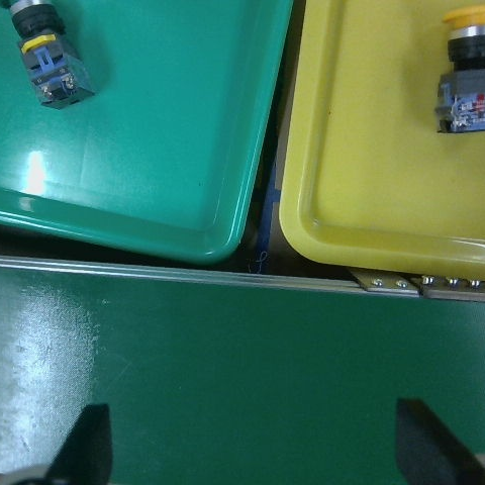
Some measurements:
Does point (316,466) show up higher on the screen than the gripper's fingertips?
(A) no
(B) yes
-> (A) no
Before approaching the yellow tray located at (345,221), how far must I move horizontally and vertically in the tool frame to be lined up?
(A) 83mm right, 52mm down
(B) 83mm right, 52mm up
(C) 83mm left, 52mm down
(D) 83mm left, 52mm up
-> (B) 83mm right, 52mm up
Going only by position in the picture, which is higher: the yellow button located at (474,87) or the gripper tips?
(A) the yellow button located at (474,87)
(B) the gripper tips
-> (A) the yellow button located at (474,87)
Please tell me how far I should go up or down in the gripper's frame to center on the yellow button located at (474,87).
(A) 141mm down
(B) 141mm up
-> (B) 141mm up
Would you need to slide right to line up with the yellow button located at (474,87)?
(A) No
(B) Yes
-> (B) Yes
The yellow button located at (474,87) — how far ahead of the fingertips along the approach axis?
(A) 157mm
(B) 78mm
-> (A) 157mm
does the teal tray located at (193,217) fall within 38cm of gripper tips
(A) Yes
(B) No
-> (A) Yes
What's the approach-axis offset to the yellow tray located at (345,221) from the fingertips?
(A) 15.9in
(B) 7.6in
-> (B) 7.6in
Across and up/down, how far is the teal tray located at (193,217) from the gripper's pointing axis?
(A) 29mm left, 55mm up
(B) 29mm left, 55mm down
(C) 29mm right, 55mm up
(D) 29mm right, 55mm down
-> (A) 29mm left, 55mm up
